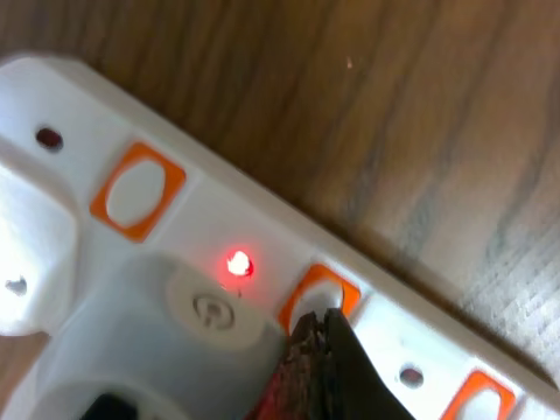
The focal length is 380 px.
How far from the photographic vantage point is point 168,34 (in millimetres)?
105

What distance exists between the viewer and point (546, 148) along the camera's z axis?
98 mm

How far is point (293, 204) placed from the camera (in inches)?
4.51

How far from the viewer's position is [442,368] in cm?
10.2

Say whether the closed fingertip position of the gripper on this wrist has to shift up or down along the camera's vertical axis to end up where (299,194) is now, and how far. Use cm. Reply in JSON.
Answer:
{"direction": "up", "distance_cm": 3.9}

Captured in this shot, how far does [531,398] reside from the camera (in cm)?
10.3

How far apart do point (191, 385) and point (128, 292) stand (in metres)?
0.022

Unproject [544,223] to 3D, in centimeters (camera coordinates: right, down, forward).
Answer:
(7.7, 0.4, 10.4)

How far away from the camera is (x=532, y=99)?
9.5 cm

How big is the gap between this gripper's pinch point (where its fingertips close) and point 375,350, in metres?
0.021

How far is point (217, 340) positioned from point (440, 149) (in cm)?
7.6

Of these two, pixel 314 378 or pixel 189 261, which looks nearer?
pixel 314 378

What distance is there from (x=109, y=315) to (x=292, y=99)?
6.9cm

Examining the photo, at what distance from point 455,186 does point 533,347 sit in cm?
6.1

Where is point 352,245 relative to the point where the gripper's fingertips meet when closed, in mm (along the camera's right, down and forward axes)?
(16, -23, 21)

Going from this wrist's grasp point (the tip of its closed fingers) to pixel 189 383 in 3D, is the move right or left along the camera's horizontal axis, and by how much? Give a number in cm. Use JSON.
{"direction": "left", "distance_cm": 2.3}

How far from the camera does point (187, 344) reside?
0.073 m

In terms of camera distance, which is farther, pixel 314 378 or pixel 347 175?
pixel 347 175

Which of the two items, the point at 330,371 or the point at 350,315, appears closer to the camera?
the point at 330,371

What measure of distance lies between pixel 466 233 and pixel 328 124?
0.052m

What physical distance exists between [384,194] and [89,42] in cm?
9.4

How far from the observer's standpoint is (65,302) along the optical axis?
0.350 feet

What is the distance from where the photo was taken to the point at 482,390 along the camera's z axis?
0.336 feet

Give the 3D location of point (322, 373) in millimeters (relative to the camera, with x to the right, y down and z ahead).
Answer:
(8, 31, 70)

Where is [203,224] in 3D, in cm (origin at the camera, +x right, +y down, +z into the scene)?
(-1.9, 0.4, 9.9)
